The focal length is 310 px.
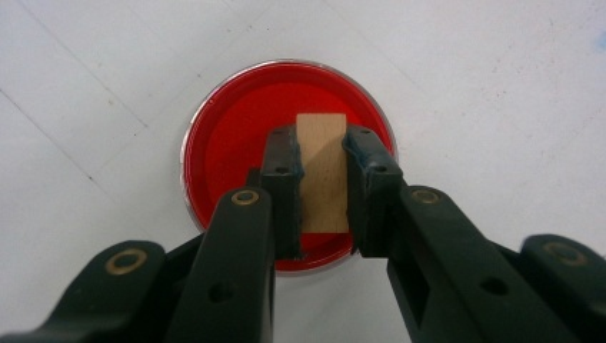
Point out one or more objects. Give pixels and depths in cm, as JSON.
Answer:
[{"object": "small wooden block", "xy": [323, 172], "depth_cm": 10.0}, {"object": "dish floor", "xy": [229, 143], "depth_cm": 11.4}]

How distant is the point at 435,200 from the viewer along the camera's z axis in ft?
0.250

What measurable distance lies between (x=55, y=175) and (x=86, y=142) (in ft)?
0.058

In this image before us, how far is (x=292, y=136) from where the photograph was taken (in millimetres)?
101

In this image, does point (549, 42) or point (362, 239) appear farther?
point (549, 42)

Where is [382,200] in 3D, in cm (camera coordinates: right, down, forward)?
(2.1, 0.8, 8.1)

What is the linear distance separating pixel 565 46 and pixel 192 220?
0.571 feet

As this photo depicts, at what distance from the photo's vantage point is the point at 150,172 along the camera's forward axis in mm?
124

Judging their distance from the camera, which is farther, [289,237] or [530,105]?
[530,105]

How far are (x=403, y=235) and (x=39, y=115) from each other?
14.6 centimetres

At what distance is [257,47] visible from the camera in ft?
0.424

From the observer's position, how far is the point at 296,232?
8.4 cm

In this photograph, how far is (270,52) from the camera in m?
0.129

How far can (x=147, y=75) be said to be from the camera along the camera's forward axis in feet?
0.417

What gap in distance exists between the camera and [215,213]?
0.071 metres

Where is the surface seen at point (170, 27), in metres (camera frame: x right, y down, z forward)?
(-0.055, -0.060, 0.129)

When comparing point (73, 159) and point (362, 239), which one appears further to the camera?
point (73, 159)

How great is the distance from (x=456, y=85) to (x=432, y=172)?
39 mm
